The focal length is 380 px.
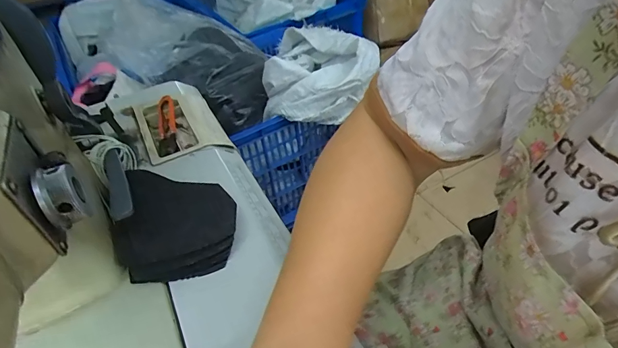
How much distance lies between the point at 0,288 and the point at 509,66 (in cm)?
30.2

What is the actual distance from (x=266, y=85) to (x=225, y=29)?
0.175 meters

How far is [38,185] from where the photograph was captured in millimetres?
219

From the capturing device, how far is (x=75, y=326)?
12.57 inches

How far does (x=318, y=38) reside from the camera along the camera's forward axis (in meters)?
0.897

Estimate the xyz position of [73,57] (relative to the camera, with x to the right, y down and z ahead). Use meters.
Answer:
(-0.855, -0.423, 1.395)

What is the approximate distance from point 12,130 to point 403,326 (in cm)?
41.1

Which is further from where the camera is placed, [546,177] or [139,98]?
[139,98]

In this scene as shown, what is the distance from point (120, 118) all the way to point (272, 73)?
11.79 inches

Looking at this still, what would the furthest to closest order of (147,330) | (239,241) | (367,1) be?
(367,1)
(239,241)
(147,330)

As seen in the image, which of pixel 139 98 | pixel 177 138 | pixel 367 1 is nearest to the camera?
pixel 177 138

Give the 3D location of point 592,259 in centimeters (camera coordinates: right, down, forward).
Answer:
(15.8, 4.8, 21.3)

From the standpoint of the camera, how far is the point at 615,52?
17.7cm

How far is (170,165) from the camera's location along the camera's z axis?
44.8 cm

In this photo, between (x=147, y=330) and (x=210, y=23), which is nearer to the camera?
(x=147, y=330)

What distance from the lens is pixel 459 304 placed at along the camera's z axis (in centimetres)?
42.5

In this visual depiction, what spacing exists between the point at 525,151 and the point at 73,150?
38.6cm

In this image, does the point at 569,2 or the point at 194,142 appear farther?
the point at 194,142

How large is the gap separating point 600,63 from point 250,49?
0.736 metres

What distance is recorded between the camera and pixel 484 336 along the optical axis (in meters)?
0.370

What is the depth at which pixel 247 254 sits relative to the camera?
360mm

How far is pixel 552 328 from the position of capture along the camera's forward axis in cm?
21.3

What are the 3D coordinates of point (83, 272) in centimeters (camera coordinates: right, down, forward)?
(-19.9, 8.7, 33.9)
